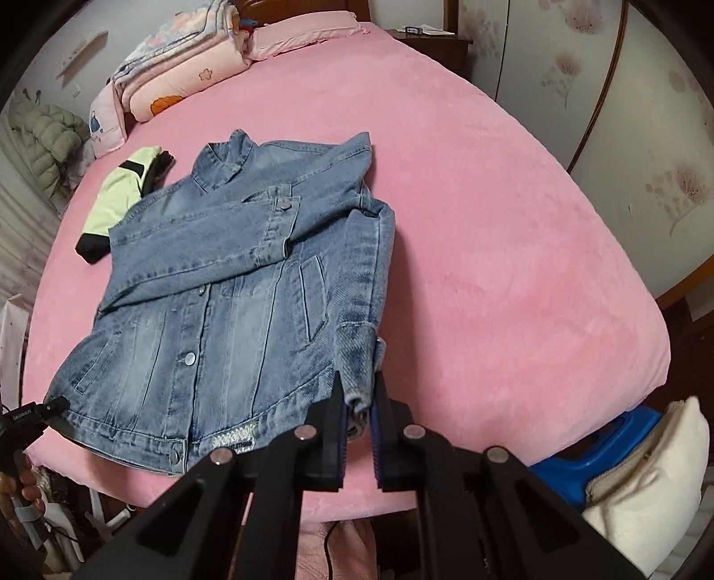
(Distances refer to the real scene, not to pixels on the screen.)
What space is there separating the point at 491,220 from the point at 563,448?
11.83 inches

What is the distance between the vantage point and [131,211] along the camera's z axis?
1.370ft

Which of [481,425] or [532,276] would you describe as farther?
[532,276]

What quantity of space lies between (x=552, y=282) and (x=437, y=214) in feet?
0.582

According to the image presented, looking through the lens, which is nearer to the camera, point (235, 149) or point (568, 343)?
point (568, 343)

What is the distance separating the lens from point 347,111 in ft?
1.648

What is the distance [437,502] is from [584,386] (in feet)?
0.973

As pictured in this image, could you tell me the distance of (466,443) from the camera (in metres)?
0.223

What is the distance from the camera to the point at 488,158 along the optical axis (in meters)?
0.388

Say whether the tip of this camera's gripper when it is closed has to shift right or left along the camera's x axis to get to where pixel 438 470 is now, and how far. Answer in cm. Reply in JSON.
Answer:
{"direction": "right", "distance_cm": 2.0}

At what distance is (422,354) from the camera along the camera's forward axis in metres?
0.266

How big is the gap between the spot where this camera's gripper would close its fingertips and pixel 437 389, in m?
0.149

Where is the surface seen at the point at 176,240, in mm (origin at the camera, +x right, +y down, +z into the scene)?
(-302, -110, 375)

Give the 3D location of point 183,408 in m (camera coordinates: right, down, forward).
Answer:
(-0.183, 0.108, 0.230)

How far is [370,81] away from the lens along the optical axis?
0.575 m

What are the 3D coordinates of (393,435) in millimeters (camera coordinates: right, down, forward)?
(11, 40, 78)

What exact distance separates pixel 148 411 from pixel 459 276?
1.324 ft

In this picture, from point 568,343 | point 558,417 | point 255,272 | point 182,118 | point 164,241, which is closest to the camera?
point 558,417

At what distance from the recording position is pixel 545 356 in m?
0.242

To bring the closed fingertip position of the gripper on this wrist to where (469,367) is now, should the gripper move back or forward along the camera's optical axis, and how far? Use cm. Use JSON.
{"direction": "forward", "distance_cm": 12.4}

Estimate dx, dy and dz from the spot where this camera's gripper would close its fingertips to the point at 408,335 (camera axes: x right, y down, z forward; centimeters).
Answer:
(5.1, -0.7, 14.7)

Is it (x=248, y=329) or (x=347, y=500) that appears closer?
(x=347, y=500)

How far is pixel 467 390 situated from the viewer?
243 millimetres

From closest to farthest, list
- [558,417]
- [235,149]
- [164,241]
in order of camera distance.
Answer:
[558,417]
[164,241]
[235,149]

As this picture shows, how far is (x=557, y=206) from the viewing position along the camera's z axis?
333mm

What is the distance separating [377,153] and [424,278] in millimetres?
258

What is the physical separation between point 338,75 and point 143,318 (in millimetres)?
845
